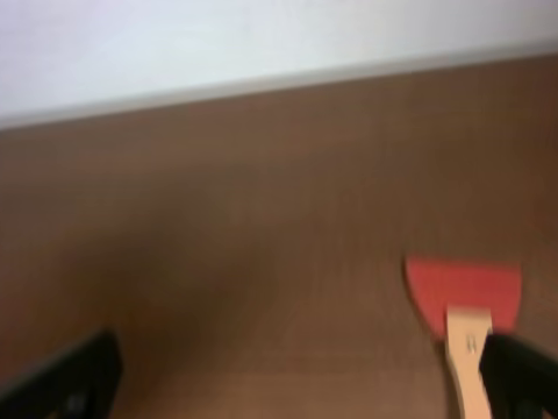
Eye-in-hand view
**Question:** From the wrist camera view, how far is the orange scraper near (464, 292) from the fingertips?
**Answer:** The gap between the jaw tips and the orange scraper near (464, 292) is about 0.269 metres.

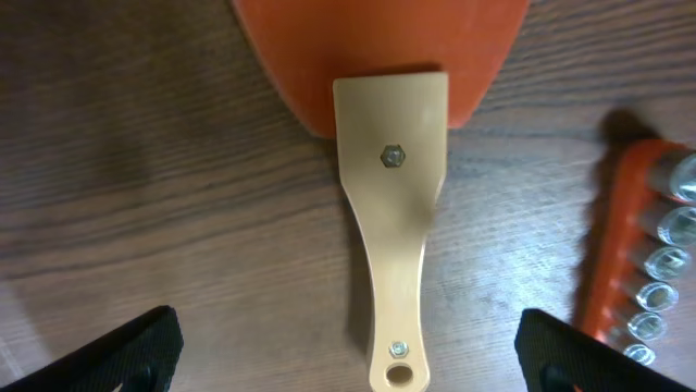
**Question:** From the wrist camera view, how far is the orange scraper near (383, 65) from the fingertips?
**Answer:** The gap between the jaw tips and the orange scraper near (383, 65) is about 0.076 metres.

